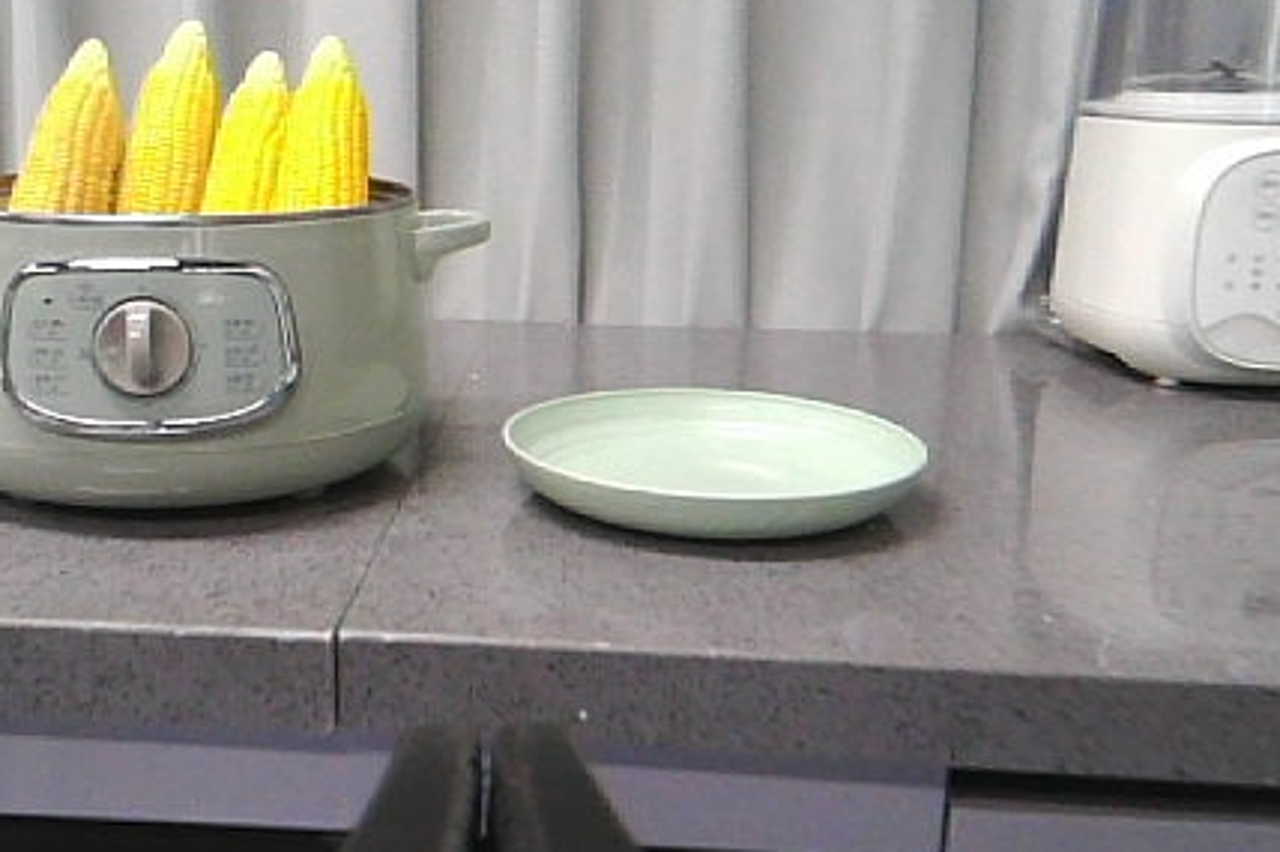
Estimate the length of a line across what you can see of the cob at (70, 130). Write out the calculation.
Physical span ~ 4.4 cm
Edges: (36, 119), (121, 147)
Span in the image = sqrt((121 - 36)**2 + (147 - 119)**2) = 89 px
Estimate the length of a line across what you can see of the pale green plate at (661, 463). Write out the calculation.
Physical span ~ 18.4 cm
Edges: (518, 463), (925, 463)
Span in the image = 925 - 518 = 407 px
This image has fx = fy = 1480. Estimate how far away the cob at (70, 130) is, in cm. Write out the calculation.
Distance from the camera = focal length * physical span / span in the image = 1480 * 4.4 / 89 = 73.2 cm
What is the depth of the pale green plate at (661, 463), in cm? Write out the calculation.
Distance from the camera = focal length * physical span / span in the image = 1480 * 18.4 / 407 = 66.9 cm
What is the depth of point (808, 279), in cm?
113.1
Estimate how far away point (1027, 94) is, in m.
1.08
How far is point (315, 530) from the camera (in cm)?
64.8
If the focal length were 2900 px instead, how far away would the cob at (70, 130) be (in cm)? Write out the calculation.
Distance from the camera = focal length * physical span / span in the image = 2900 * 4.4 / 89 = 143.4 cm
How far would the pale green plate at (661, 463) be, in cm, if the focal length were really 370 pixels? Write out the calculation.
Distance from the camera = focal length * physical span / span in the image = 370 * 18.4 / 407 = 16.7 cm
